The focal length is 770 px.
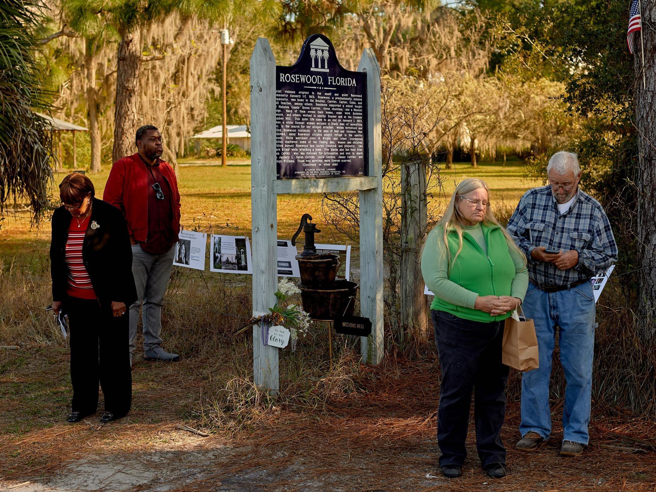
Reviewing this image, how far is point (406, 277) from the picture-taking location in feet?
21.6

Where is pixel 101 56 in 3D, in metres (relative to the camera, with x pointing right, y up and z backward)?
(-10.73, 8.96, -36.41)

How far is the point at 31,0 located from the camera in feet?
31.6

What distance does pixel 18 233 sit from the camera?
15810 millimetres

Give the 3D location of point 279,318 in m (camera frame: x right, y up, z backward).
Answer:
(-0.34, -0.50, -5.36)

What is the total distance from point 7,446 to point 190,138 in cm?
5098

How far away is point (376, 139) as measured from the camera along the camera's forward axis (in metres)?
5.99

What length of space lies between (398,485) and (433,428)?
0.97 m

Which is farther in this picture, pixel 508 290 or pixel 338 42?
pixel 338 42

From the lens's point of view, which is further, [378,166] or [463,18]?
[463,18]

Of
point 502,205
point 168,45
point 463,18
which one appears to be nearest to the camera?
point 502,205

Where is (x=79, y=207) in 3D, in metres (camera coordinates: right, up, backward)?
(-1.61, 0.25, -4.99)

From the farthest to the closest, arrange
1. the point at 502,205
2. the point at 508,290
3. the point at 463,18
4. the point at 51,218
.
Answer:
the point at 463,18, the point at 502,205, the point at 51,218, the point at 508,290

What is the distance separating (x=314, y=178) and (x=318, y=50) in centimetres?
92

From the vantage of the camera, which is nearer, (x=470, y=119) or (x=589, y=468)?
(x=589, y=468)

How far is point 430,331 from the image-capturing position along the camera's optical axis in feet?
21.8

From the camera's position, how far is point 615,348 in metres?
5.37

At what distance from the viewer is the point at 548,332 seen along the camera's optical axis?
4.50 m

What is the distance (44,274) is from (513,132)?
28.4m

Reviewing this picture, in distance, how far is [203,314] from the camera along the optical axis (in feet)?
24.3

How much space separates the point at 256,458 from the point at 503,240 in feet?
6.22

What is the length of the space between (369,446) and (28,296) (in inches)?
193

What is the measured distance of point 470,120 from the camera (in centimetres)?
3552
